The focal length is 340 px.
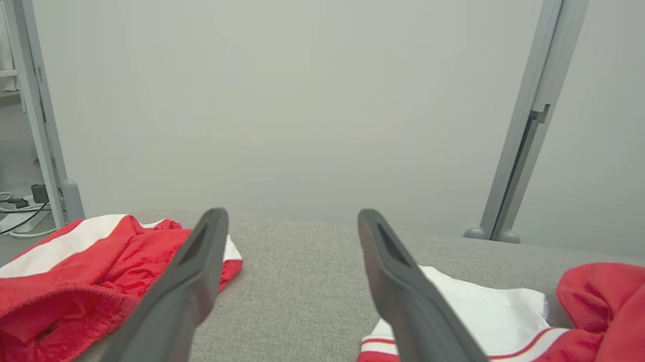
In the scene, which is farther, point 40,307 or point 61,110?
point 61,110

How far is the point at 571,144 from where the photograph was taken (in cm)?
64.8

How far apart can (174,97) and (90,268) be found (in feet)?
1.683

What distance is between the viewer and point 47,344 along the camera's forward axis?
215mm

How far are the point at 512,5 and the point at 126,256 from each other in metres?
0.671

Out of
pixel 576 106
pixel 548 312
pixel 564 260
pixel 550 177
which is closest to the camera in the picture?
pixel 548 312

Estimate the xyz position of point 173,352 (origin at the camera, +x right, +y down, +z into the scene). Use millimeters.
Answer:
(-29, 34, 64)

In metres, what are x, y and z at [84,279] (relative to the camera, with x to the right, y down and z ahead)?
(-0.188, 0.078, 0.255)

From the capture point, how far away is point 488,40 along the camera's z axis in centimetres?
60.5

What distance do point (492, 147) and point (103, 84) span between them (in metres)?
0.804

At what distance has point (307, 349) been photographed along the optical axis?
248mm

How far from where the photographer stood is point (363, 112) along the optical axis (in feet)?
2.205

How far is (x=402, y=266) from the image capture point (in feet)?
0.264

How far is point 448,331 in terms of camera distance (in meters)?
0.065

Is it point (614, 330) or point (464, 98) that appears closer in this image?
point (614, 330)

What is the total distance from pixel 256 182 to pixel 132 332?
699 mm

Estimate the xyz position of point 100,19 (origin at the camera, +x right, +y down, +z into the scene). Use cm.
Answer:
(-44.2, -32.3, 66.3)

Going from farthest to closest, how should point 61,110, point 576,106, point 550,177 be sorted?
point 61,110
point 550,177
point 576,106

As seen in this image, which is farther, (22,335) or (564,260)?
(564,260)

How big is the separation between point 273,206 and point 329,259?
1.377 feet

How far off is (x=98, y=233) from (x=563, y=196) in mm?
783

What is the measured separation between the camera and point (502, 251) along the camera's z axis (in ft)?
1.366

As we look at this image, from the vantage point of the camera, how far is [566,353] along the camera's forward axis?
0.229m
